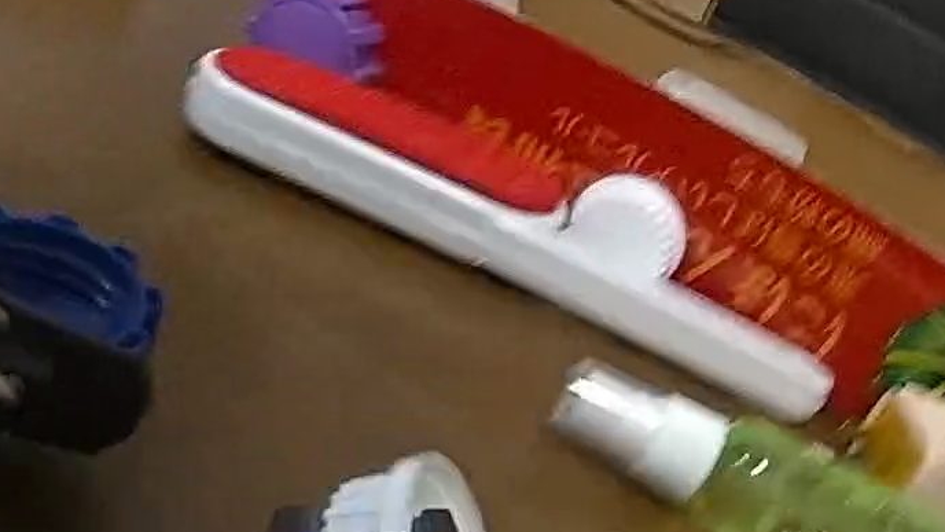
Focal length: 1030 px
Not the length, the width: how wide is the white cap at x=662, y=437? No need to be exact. 1 inch
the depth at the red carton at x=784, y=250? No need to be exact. 13 inches
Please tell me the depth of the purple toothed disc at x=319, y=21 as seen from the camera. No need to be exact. 14 inches
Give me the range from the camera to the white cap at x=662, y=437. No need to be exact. 10 inches
